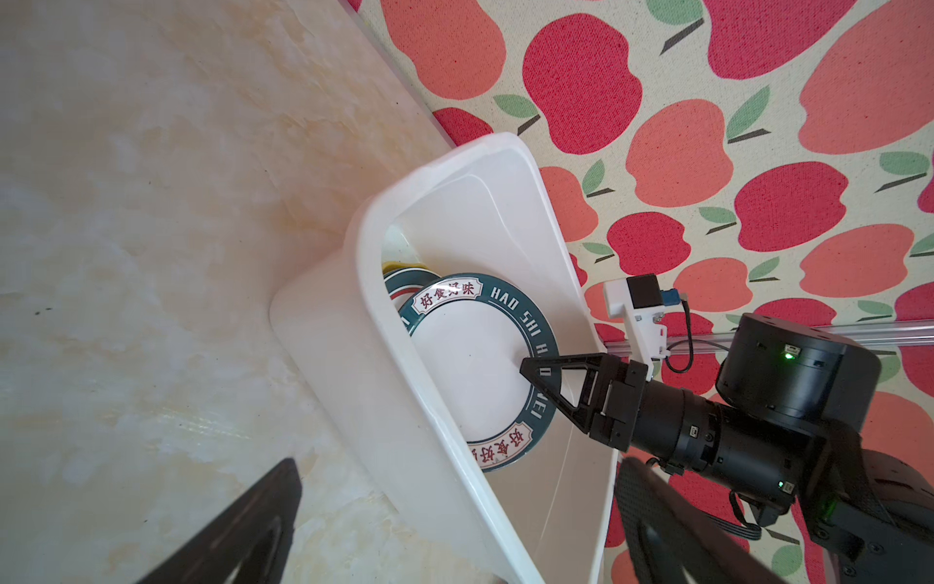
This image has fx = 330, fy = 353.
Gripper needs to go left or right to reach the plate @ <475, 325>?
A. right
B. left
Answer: A
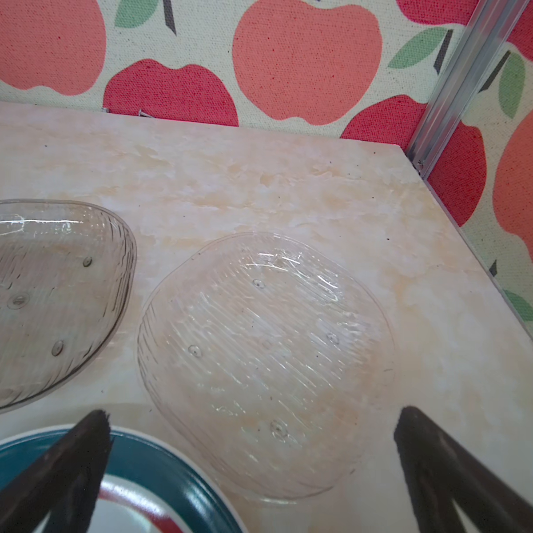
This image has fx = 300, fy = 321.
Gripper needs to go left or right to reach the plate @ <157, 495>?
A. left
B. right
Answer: A
